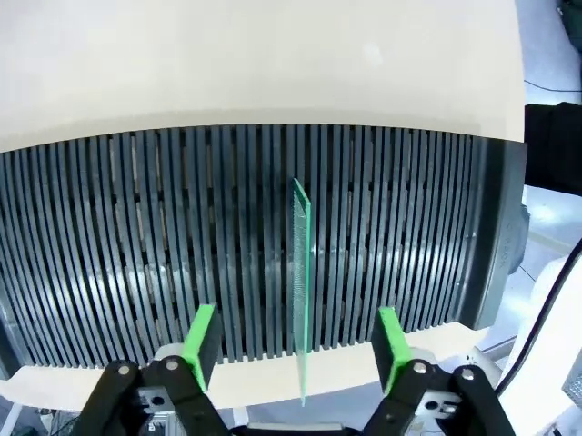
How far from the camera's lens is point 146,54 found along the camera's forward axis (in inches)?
7.29

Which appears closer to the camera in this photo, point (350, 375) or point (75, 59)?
point (75, 59)

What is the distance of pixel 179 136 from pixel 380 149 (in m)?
0.135

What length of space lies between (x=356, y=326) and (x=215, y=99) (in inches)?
8.25

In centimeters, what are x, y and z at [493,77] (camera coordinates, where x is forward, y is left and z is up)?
(24.8, -19.6, 14.4)

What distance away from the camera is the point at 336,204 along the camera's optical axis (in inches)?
8.78

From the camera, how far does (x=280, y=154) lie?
0.670 feet

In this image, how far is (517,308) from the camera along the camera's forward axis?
57.60 inches

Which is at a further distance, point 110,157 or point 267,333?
point 267,333

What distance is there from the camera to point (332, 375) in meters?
0.296

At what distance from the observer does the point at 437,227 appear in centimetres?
24.9

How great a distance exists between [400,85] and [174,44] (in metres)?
0.172

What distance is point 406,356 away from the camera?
0.103 m

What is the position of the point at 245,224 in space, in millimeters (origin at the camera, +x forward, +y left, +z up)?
(213, 30, 1)

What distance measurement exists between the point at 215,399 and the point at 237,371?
4.2cm

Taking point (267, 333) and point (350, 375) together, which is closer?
point (267, 333)

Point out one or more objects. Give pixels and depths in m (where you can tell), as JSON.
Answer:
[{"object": "long black ribbed rack", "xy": [137, 228], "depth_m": 0.197}, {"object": "thin green flat board", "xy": [300, 263]}]

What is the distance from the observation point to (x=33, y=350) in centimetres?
19.6
